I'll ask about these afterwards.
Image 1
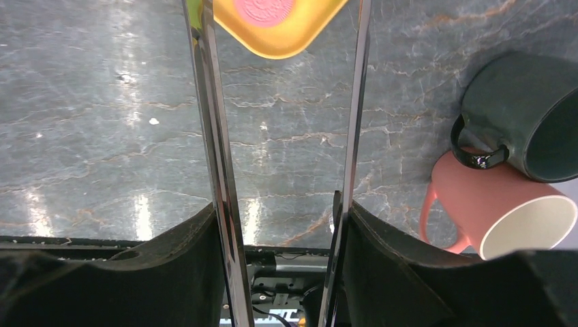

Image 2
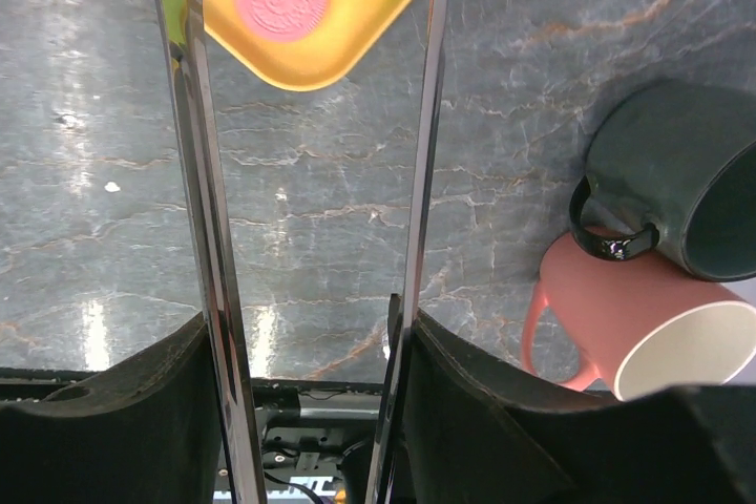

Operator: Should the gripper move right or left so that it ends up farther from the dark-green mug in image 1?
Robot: Left.
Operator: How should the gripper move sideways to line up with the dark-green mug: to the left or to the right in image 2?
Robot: Right.
